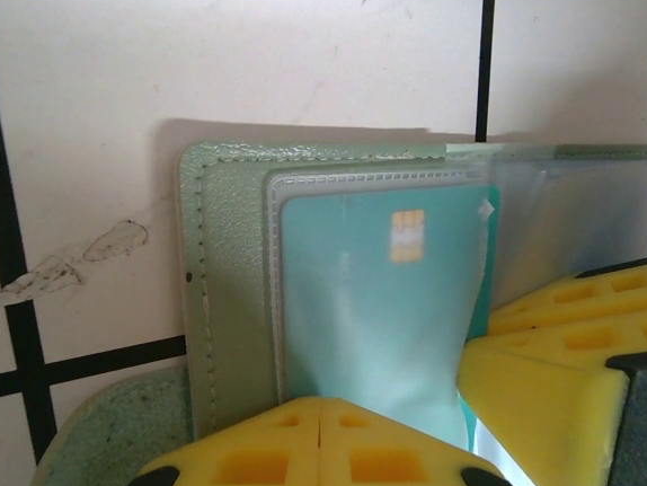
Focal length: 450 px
Estimate how far the teal credit card seen at (383,300) lies from the surface at (304,467) in the physical scene. (Unit: m) No need to be exact. Number only. -> 0.04
The surface at (64,115) nearer to the lens than the surface at (435,245)? -> yep
Which has more distance from the camera: the surface at (304,467) or the surface at (249,323)? -> surface at (249,323)
Using depth, how far is the surface at (249,323) from the surface at (166,255)? (Unit: m) No need to be exact. Number only. -> 0.02
